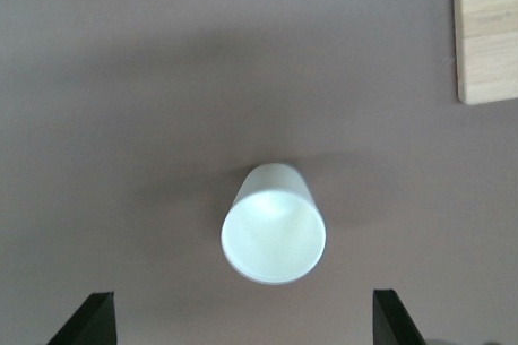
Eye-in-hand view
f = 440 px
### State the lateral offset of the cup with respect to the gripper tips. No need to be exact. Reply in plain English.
Around 14mm to the right.

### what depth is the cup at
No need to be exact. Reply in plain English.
It's roughly 379mm from the lens.

